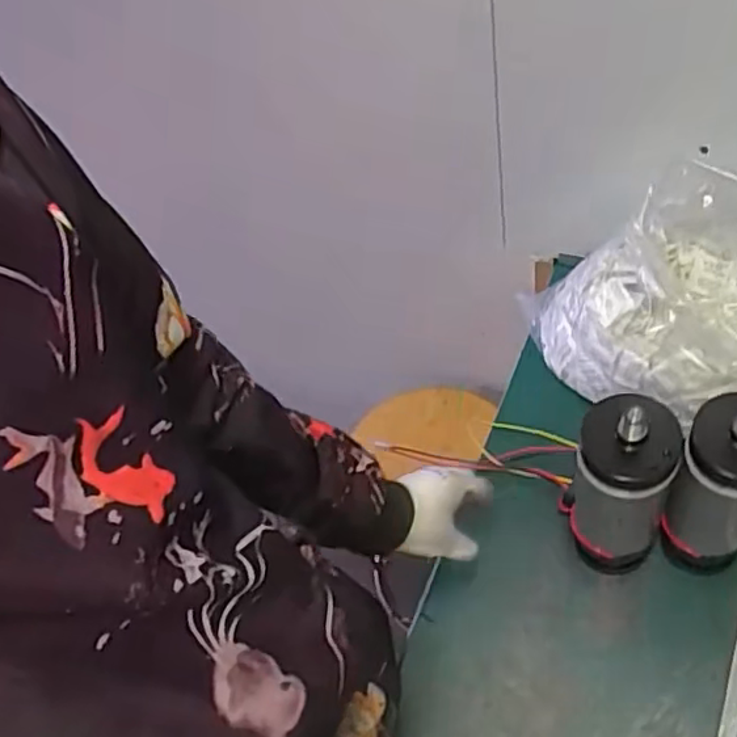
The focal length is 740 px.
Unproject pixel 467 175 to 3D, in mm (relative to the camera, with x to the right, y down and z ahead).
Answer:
(118, -212, 848)

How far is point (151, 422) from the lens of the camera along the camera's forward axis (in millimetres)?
282

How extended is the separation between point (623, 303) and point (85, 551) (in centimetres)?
59.9

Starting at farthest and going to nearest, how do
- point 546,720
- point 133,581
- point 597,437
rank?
1. point 546,720
2. point 597,437
3. point 133,581

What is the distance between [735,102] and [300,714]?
2.021 ft

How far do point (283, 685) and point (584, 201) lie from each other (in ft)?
2.13

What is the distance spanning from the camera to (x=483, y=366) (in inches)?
43.23

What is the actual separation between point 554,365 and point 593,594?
0.26 m

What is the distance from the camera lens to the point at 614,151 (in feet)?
2.44

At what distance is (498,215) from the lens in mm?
884

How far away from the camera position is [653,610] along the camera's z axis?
2.146 feet

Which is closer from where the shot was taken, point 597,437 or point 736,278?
point 597,437

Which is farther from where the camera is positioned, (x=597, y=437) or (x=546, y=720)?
(x=546, y=720)

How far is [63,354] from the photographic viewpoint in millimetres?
243

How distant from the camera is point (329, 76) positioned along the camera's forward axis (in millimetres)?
756

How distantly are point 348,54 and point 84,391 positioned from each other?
565mm

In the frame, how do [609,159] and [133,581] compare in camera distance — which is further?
[609,159]

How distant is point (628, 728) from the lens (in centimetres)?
60.4

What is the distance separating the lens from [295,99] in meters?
0.80

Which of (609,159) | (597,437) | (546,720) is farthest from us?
(609,159)

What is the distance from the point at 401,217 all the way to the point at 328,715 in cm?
66.3

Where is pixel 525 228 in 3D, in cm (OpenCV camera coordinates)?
(19.2, -16.3, 88.3)

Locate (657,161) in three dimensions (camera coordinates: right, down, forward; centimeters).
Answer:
(29.3, -20.5, 72.8)
